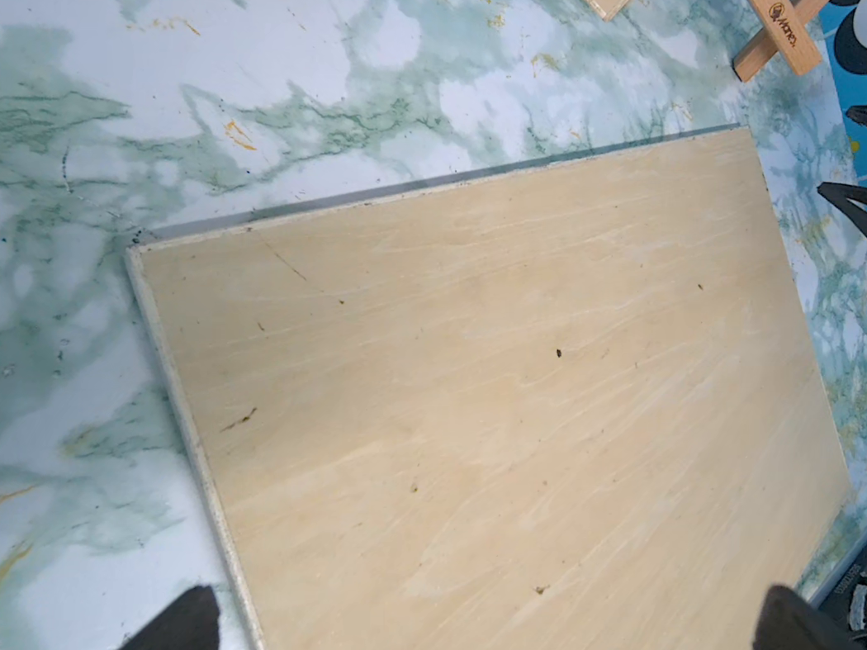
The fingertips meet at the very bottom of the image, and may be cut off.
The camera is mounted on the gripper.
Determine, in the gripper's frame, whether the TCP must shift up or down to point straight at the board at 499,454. In the gripper's own frame, the vertical direction toward the board at 499,454 is down.
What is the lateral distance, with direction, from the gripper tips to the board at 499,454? Roughly 11 millimetres to the right for the board at 499,454.
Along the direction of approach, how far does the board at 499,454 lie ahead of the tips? Still 131 millimetres.
